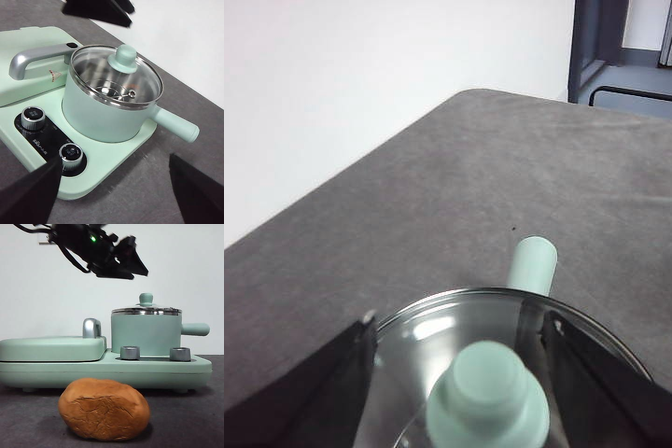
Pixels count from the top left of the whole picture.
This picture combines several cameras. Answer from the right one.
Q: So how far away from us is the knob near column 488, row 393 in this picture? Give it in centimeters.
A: 15.7 cm
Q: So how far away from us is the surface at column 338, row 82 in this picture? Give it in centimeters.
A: 58.3 cm
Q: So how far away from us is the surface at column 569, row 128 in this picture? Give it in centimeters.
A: 69.3 cm
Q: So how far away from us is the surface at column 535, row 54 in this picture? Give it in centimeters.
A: 108.5 cm
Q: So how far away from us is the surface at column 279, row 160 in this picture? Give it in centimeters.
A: 54.4 cm
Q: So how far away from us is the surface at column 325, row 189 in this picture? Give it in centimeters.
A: 60.1 cm
